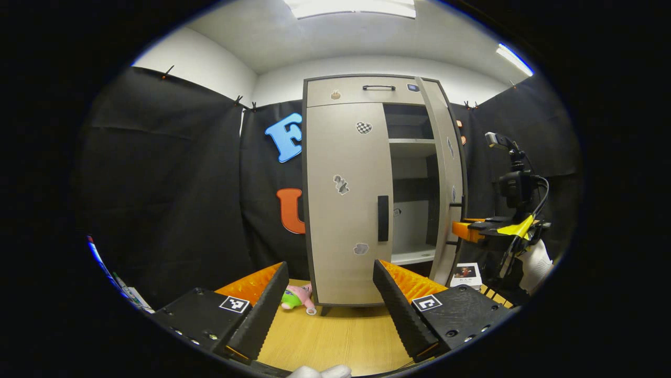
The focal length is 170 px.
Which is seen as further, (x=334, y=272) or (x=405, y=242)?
(x=405, y=242)

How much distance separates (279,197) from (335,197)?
59.8 centimetres

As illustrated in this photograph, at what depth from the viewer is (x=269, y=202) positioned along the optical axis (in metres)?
0.980

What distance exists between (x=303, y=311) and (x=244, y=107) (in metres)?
1.451

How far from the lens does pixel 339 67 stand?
4.307 feet

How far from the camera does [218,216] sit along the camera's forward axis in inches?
29.20

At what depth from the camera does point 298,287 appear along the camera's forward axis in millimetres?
692

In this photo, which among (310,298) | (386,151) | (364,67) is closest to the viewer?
(386,151)

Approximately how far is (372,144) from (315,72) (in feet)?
5.146

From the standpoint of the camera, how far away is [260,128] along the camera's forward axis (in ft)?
3.235

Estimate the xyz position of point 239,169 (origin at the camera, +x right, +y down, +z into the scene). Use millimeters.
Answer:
(-616, -171, 970)

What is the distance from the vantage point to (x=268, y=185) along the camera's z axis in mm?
988

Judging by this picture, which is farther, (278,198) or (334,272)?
(278,198)

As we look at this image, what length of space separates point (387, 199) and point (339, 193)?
5.55 inches

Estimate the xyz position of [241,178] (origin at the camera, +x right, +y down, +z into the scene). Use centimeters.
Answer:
(-59.5, -10.0, 97.7)

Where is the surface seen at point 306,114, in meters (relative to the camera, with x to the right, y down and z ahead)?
(-0.085, -0.286, 0.485)

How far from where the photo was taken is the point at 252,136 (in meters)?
0.982

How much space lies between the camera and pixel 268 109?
99.0cm

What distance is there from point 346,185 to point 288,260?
80.9 centimetres

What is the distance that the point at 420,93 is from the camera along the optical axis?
44.1 cm

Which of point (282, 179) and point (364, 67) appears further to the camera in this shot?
point (364, 67)

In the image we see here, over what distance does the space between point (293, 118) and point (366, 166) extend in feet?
2.503

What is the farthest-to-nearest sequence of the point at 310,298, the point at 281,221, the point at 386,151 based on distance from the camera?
the point at 281,221
the point at 310,298
the point at 386,151
